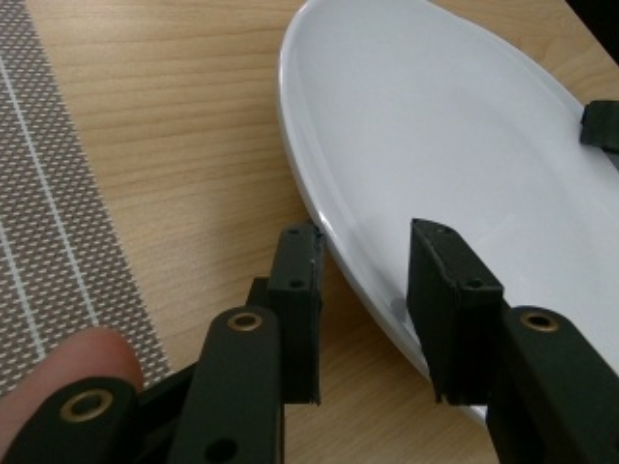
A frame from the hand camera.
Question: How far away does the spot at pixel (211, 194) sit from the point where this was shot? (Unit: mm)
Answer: 144mm

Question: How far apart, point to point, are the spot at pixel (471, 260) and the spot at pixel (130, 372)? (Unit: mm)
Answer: 67mm

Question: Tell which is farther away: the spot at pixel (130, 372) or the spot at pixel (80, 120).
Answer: The spot at pixel (80, 120)

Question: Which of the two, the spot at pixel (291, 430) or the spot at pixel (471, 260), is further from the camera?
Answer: The spot at pixel (291, 430)

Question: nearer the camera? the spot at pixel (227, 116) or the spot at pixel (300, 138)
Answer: The spot at pixel (300, 138)

